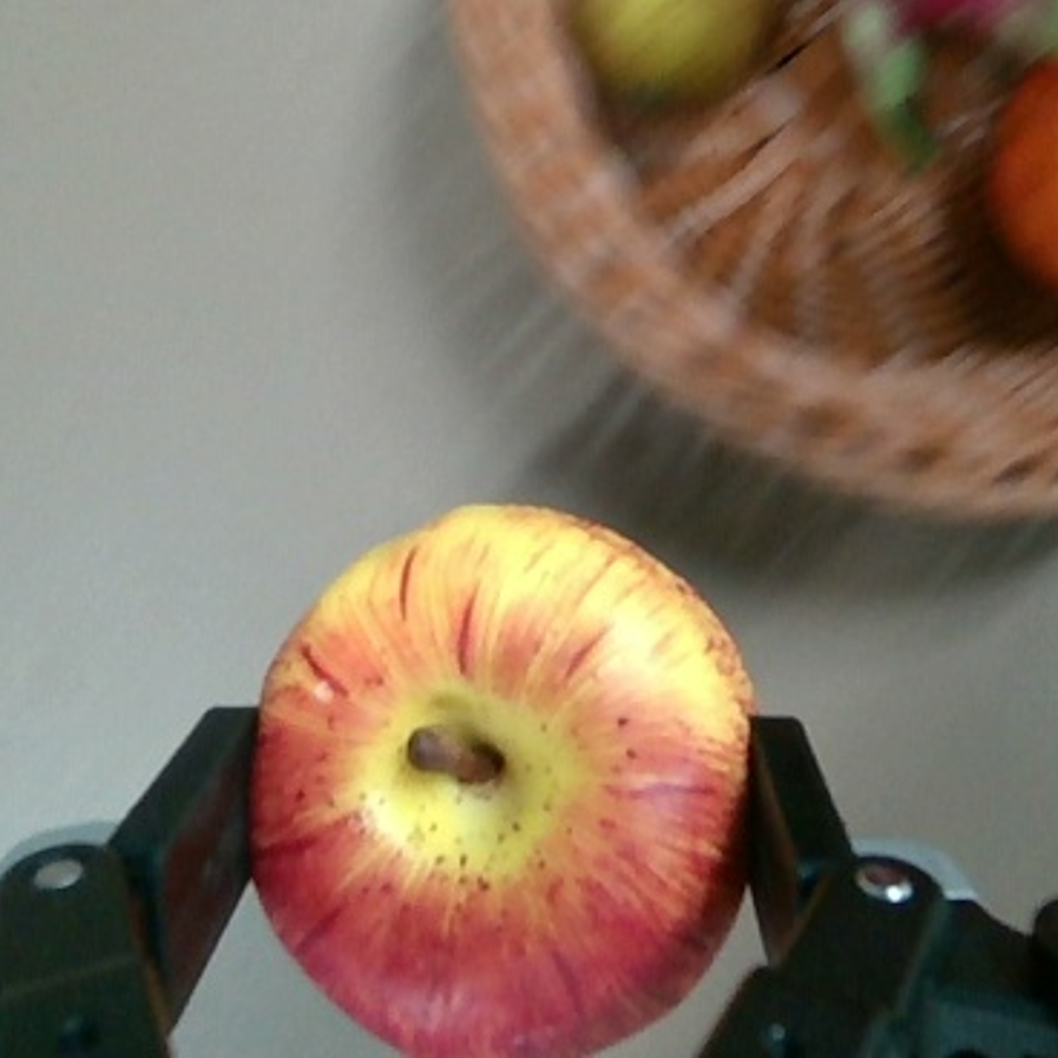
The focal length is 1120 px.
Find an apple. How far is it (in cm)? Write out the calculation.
Position in the image: (501, 771)
Edges: (254, 781), (746, 781)
Size in pixels = 746 - 254 = 492 px
Actual size ~ 6.2 cm
Distance from the camera = focal length * actual size / size in pixels = 1120 * 6.2 / 492 = 14.1 cm
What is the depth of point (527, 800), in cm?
13.4
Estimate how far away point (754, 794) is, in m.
0.143
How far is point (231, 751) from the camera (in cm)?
14.3
